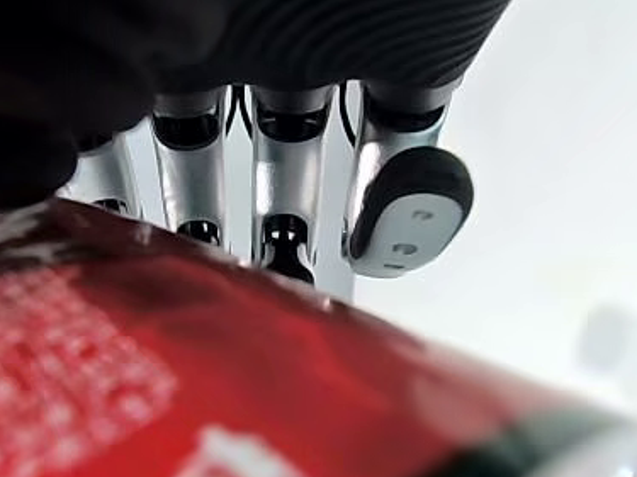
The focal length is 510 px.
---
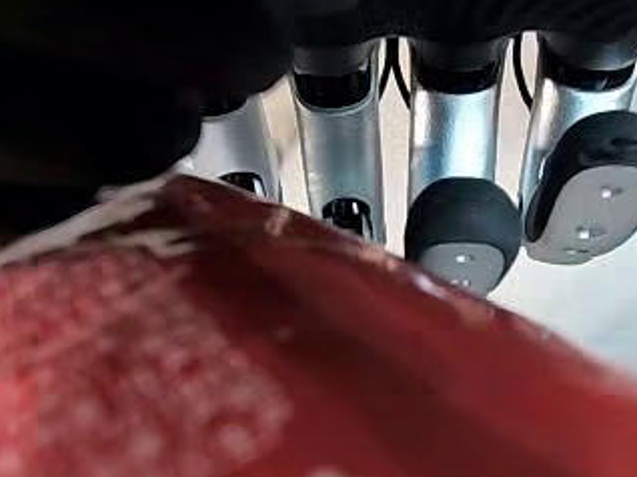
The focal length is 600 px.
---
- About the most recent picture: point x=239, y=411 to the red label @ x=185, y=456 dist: 0.5 centimeters.
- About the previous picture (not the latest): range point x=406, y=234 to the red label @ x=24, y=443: 8.4 centimeters.
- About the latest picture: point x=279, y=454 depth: 4.9 centimeters.
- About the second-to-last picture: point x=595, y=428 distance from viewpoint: 7.8 centimeters.
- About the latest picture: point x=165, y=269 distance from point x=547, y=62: 6.2 centimeters.
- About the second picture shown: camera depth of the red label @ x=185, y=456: 5.0 centimeters.
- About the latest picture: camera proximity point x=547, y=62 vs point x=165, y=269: Point x=165, y=269.
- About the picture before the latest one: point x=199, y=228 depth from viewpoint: 14.3 centimeters.
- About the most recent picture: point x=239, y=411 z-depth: 5.2 centimeters.
